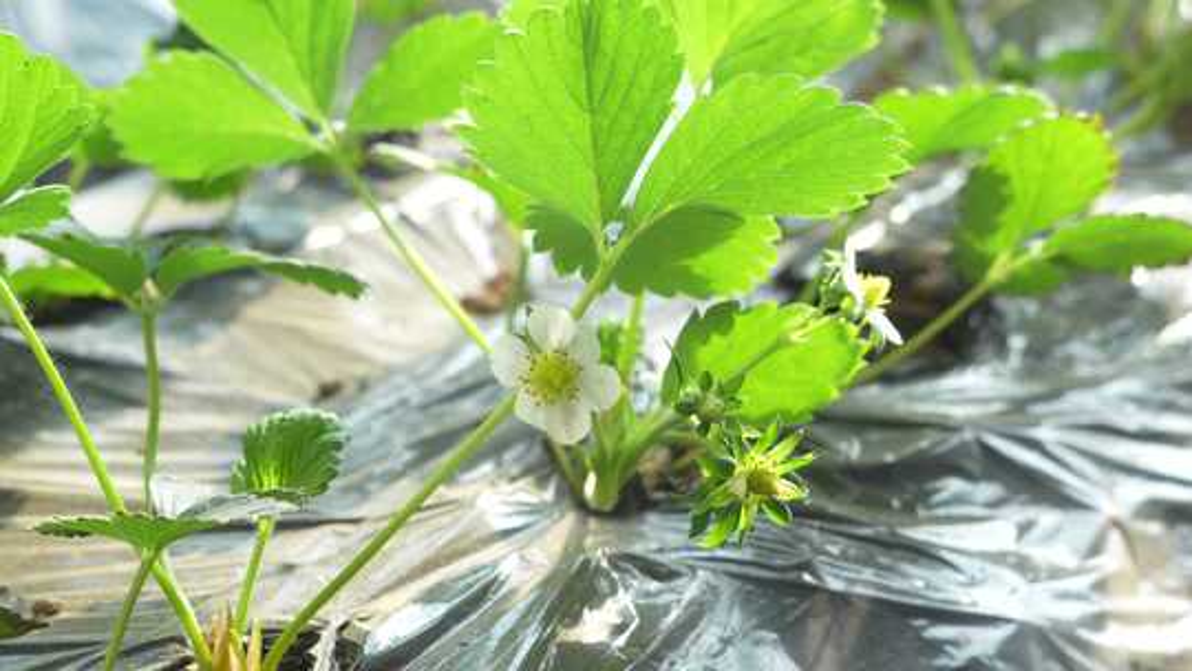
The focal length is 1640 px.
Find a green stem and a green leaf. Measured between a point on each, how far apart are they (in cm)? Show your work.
Green stem: at (402, 243), depth ≈ 40.7 cm
Green leaf: at (773, 155), depth ≈ 32.8 cm
Difference in the image plane ≈ 8.5 cm
Depth difference = 40.7 - 32.8 = 7.9 cm
Total distance = √(difference in the image plane² + depth difference²) = √(8.5² + 7.9²) = 11.6 cm
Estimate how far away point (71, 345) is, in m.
0.47
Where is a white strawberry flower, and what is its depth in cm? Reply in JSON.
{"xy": [557, 374], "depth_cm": 33.8}
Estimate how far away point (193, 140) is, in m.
0.42
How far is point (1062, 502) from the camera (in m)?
0.41
